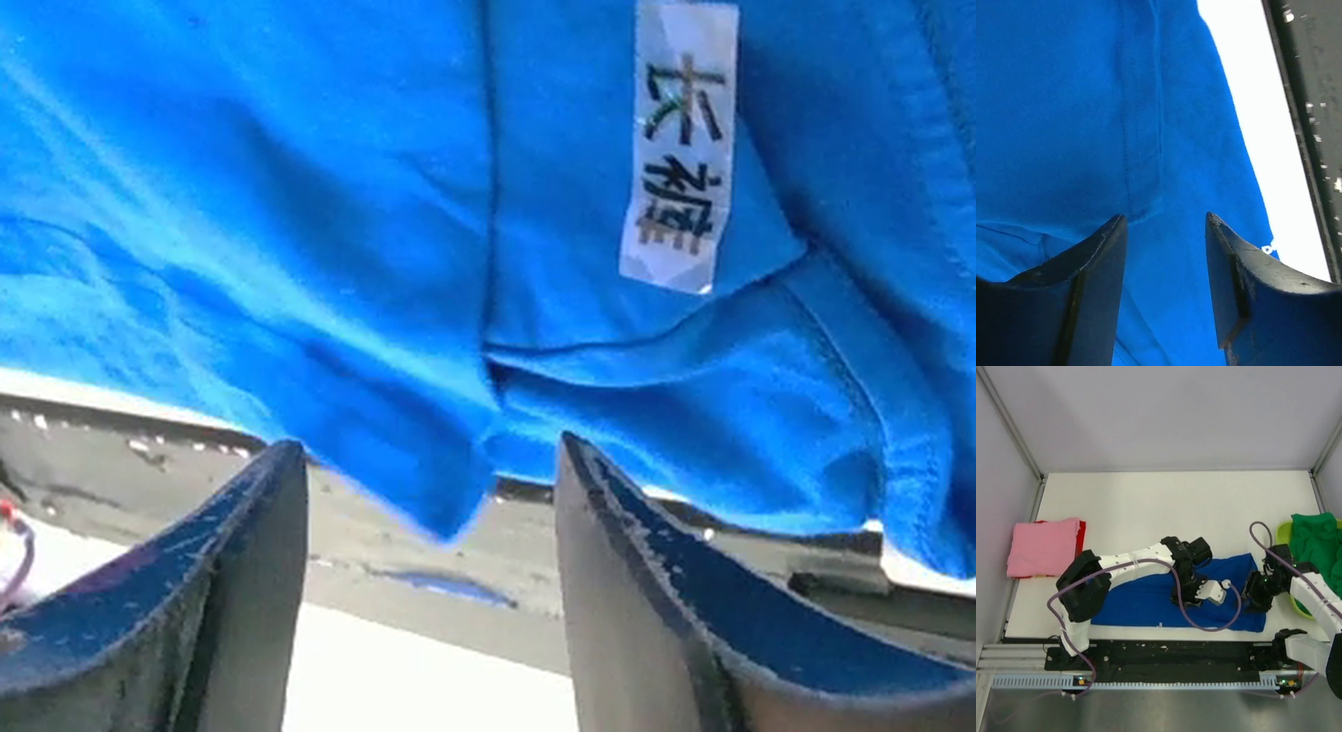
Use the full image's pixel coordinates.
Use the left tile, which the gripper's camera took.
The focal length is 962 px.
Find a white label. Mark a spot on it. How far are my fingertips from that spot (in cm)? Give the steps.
Where the fingertips would meet: at (433, 456), depth ~ 14.9 cm
White label: at (681, 143), depth ~ 13.0 cm
Ahead = object depth - fingertip depth = 13.0 - 14.9 = -1.9 cm
Right of the fingertips ~ 3.4 cm
Down from the fingertips ~ -4.5 cm
Total distance = sqrt(ahead**2 + right**2 + down**2) = sqrt((-1.9)**2 + 3.4**2 + (-4.5)**2) = 6.0 cm
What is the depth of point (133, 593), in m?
0.086
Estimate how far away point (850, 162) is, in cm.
12.4
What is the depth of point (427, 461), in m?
0.210
